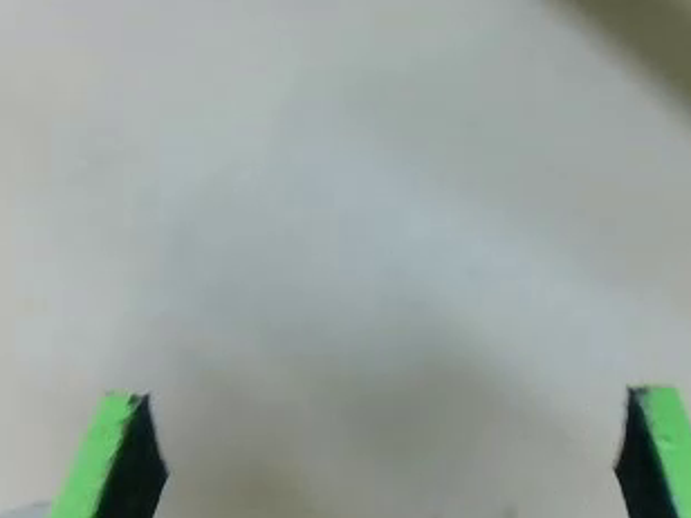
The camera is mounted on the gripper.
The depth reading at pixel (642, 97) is 28.0 centimetres.
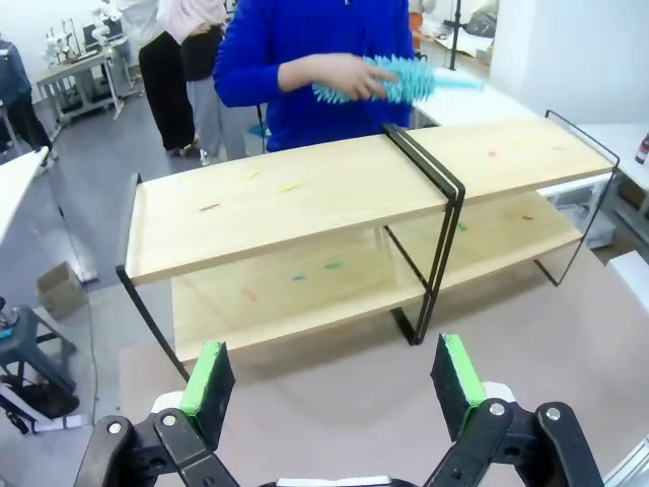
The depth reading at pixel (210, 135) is 257.3 centimetres.
